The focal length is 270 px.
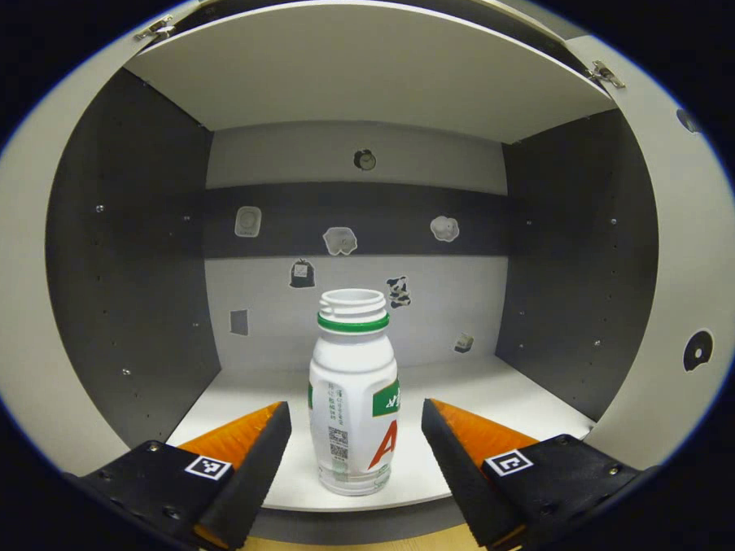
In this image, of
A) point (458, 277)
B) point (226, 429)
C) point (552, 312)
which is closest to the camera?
point (226, 429)

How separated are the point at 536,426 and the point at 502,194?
1.282 feet

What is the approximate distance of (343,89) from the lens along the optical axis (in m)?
0.23

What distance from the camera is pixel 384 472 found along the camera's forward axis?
147 millimetres

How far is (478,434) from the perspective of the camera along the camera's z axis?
93 millimetres

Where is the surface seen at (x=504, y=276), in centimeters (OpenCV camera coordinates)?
(23.1, 0.1, 39.7)

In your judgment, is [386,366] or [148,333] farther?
[148,333]

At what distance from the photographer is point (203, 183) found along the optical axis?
305 millimetres

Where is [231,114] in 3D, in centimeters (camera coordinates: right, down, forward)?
(-18.6, -25.9, 26.0)

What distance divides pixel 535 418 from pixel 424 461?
6.42 inches

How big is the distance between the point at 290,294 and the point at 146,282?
7.96 inches

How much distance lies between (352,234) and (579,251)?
0.31 meters

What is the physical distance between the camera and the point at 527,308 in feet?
1.17

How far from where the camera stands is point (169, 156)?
0.671 ft

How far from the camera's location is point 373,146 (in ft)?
1.10

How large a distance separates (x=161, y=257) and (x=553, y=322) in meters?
0.50

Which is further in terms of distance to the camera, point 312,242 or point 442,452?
point 312,242

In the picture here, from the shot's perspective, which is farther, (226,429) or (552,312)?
(552,312)

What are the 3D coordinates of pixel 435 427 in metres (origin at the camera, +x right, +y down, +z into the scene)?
(0.038, 0.092, 0.113)

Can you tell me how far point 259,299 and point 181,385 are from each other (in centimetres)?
17.9

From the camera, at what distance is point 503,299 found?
40.6 cm

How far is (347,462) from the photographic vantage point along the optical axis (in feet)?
0.42

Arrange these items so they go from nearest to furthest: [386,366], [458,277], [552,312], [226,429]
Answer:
[226,429] < [386,366] < [552,312] < [458,277]
